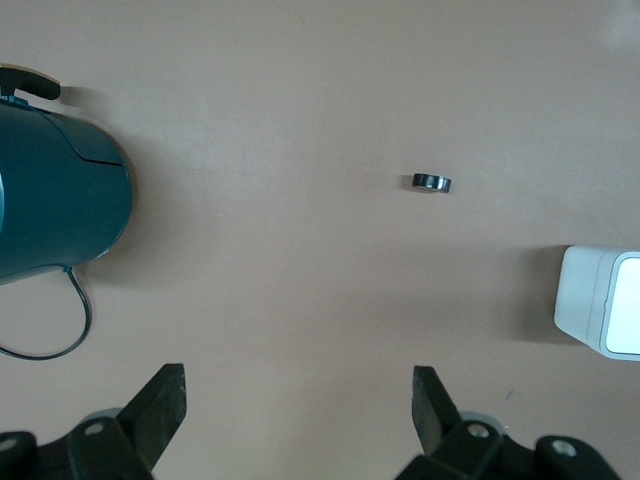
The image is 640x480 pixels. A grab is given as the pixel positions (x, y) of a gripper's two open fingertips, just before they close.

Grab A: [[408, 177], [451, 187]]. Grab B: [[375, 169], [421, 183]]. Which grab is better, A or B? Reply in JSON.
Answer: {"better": "A", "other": "finger_hits_object"}

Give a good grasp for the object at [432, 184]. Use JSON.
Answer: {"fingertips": [[426, 196], [432, 170]]}

